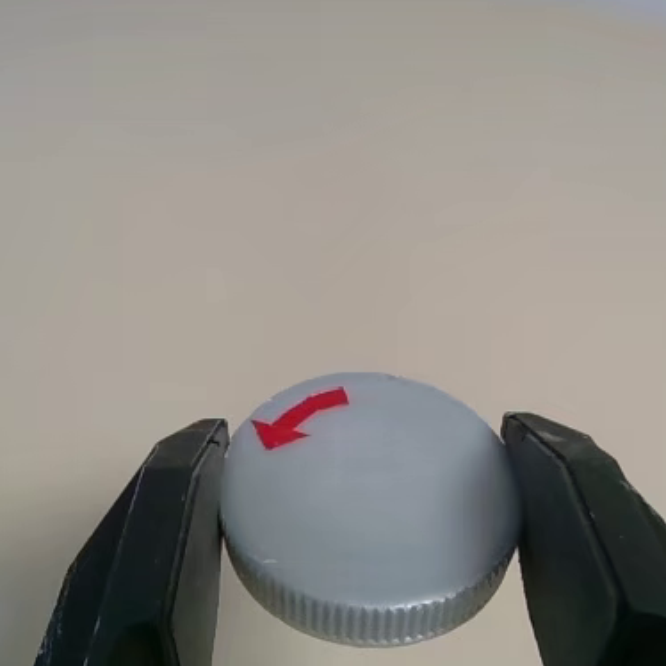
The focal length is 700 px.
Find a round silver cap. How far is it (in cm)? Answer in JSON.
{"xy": [369, 504], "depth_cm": 10.9}
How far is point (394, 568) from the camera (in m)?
0.102
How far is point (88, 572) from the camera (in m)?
0.084
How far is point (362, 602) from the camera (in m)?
0.098
